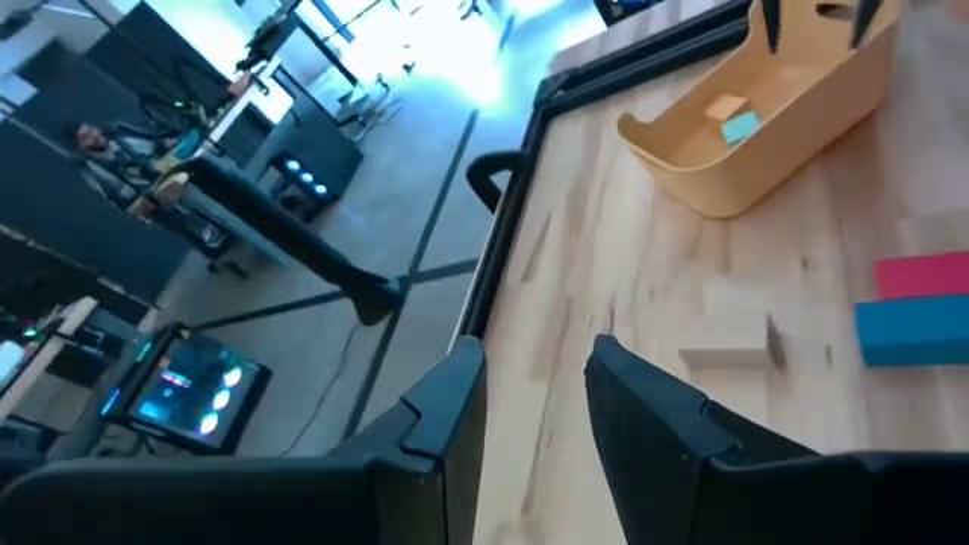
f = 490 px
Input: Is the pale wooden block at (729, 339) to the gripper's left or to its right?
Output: right
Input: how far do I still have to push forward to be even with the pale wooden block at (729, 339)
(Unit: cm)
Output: 20.4 cm
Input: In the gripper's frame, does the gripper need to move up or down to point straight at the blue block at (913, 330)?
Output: down
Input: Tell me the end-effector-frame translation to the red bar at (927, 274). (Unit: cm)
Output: right 24.7 cm / down 4.0 cm / forward 17.3 cm
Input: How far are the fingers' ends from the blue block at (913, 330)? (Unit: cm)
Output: 28.3 cm
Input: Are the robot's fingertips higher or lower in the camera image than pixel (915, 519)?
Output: higher
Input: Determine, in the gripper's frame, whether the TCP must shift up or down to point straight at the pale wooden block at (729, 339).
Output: down
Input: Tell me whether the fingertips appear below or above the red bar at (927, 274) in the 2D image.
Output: below
